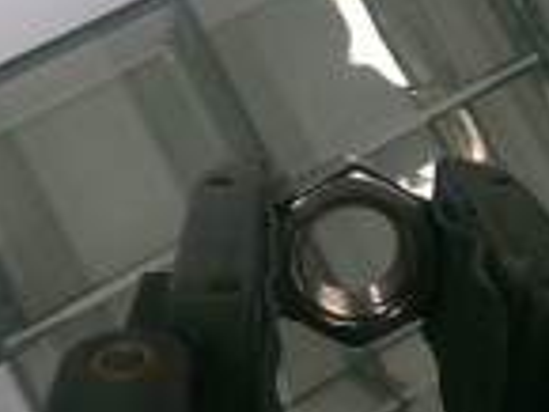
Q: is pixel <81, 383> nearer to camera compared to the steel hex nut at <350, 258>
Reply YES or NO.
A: YES
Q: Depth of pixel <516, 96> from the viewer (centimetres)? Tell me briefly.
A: Relative to the camera, pixel <516, 96> sits at a depth of 21.9 cm.
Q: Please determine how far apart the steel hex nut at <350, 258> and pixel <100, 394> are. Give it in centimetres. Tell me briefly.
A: Taking depth into account, the steel hex nut at <350, 258> and pixel <100, 394> are 13.1 cm apart.
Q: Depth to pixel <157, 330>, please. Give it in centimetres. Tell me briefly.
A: Measured from the camera, pixel <157, 330> is 7.3 cm away.
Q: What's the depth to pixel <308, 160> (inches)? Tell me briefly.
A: The range from the camera to pixel <308, 160> is 8.3 in.
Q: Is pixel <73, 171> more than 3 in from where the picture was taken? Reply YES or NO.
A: YES
